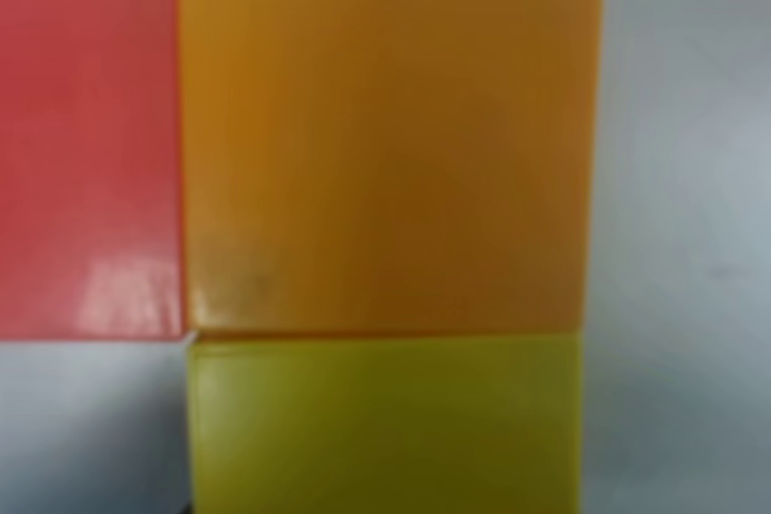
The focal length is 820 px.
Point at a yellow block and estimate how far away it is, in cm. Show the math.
Location: (381, 495)
Opposite edges: (193, 495), (577, 495)
Size in pixels = 577 − 193 = 384 px
Actual size ≈ 4.1 cm
Distance from the camera = focal length × actual size / size in pixels = 820 × 4.1 / 384 = 8.8 cm
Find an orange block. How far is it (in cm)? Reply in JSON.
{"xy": [388, 165], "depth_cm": 8.5}
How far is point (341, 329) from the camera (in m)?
0.09
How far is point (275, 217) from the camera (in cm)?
8.6
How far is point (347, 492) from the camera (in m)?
0.09
